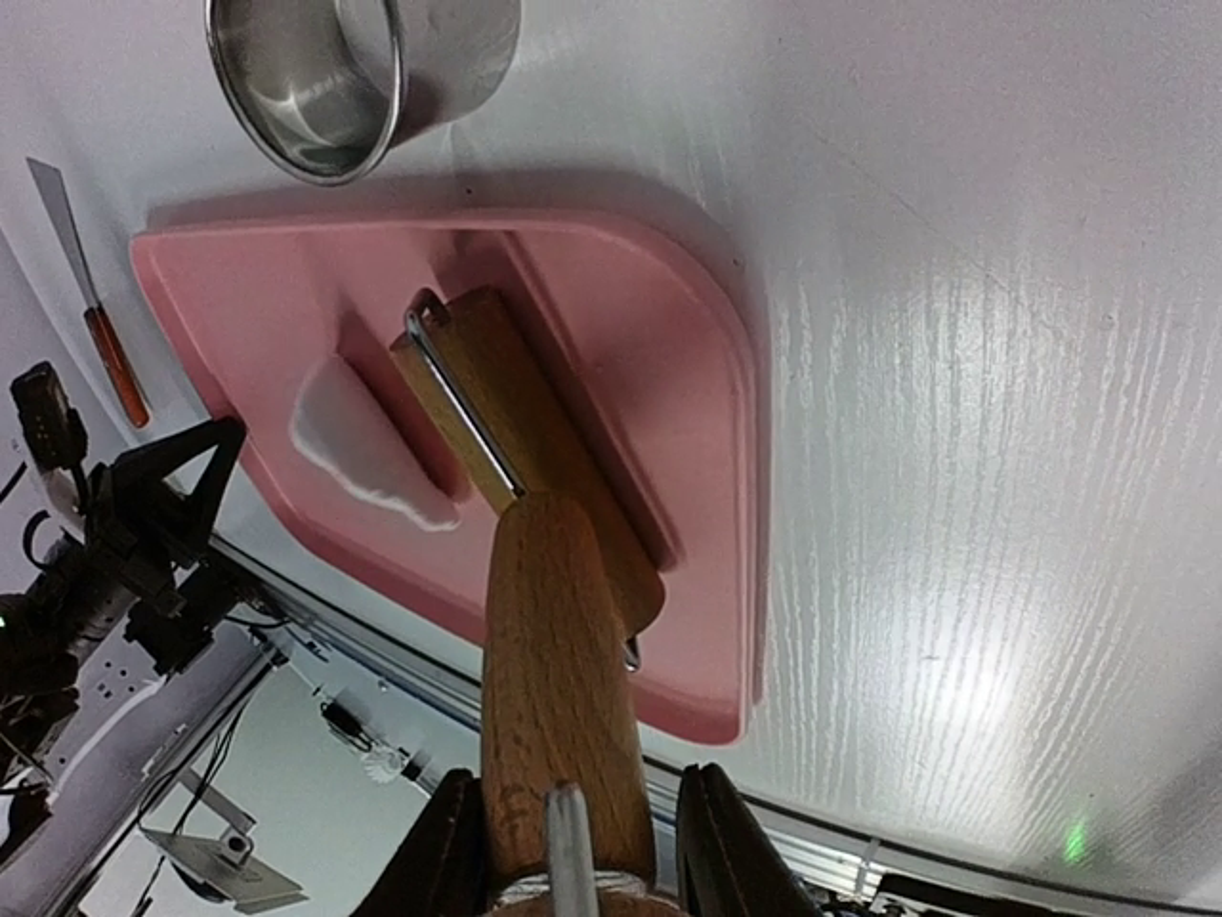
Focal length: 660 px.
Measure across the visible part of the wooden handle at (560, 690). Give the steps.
Actual size ≈ 2.4 cm
Endpoints: (483, 699), (627, 684)
Apparent size = √((627 - 483)² + (699 - 684)²) = 145 px
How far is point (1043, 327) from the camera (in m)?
0.09
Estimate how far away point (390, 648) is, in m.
0.48
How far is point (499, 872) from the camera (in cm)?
6.5
